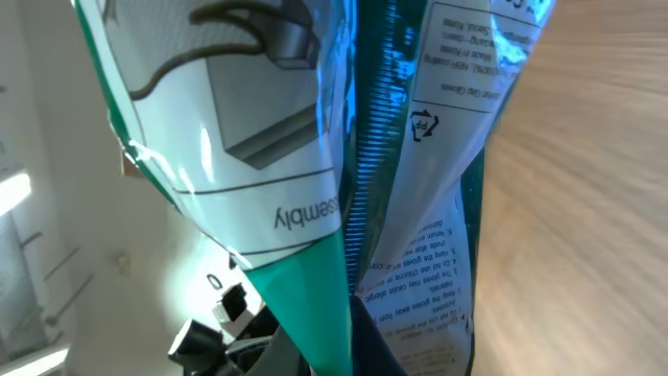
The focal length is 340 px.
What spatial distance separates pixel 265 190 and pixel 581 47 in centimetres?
29.1

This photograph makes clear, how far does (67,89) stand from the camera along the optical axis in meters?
2.331

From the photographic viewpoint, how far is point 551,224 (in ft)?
0.783

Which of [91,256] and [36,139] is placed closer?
[36,139]

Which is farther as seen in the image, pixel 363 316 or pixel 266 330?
pixel 266 330

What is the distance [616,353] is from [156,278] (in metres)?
3.052

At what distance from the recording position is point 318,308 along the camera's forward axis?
63 mm

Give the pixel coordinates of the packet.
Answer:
(419, 157)

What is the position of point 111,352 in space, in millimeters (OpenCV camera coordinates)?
(-1823, 1374, 2781)

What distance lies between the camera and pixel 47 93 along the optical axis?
7.552 feet

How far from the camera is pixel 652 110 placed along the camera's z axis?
0.185 m

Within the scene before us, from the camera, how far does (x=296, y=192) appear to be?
61 millimetres

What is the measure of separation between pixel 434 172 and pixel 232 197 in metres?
0.056

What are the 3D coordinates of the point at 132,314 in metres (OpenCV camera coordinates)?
(-1.634, 1.052, 2.759)

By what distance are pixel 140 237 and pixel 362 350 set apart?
300.3 cm

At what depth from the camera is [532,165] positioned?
27.2cm

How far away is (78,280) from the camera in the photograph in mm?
2618
